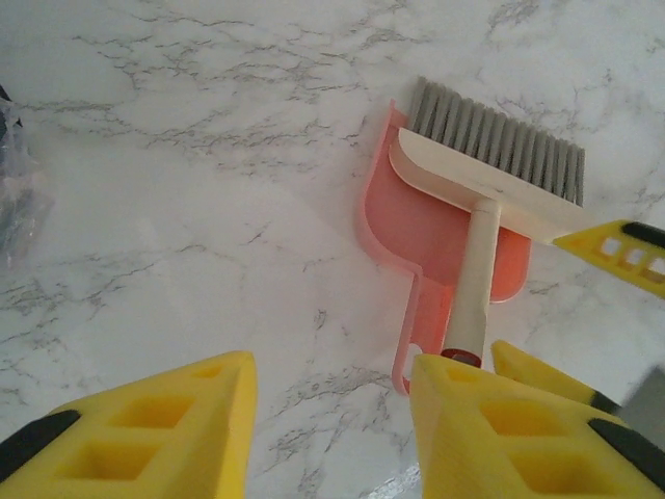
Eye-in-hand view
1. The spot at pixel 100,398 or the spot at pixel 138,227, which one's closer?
The spot at pixel 100,398.
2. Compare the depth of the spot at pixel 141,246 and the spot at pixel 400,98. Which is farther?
The spot at pixel 400,98.
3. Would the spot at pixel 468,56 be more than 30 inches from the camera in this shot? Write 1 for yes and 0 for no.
0
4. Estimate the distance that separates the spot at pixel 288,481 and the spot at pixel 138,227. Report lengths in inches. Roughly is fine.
7 inches.
